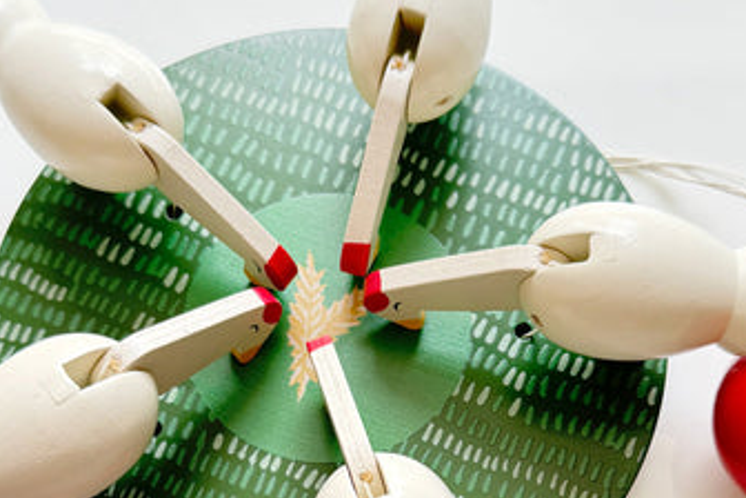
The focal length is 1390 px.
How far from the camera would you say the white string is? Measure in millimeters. 282
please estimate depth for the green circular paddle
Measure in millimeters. 262
